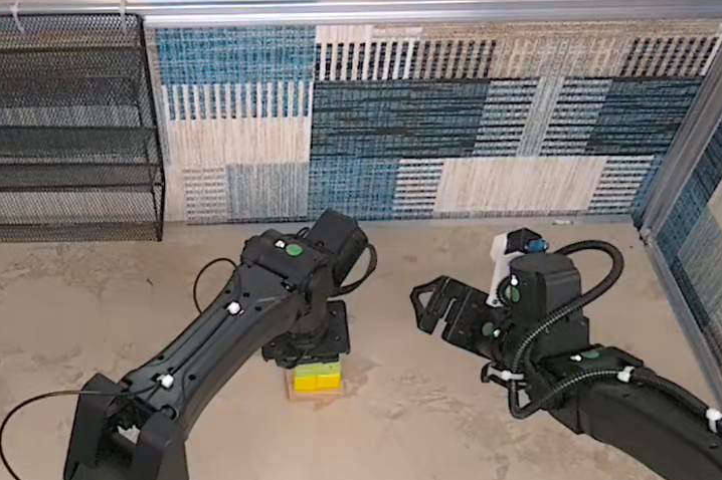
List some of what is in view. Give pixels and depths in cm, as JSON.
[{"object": "natural wood block", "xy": [294, 394], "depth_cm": 102.3}, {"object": "black mesh wire shelf", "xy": [16, 127], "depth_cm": 112.0}]
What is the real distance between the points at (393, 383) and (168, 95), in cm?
51.4
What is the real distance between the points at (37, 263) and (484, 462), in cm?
72.0
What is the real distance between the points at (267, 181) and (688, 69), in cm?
61.4
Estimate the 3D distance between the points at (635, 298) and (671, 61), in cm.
33.7
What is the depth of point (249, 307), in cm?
67.7
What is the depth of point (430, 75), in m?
1.073
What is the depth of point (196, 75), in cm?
106.1
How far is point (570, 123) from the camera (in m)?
1.135
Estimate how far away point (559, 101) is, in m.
1.103
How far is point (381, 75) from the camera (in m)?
1.063
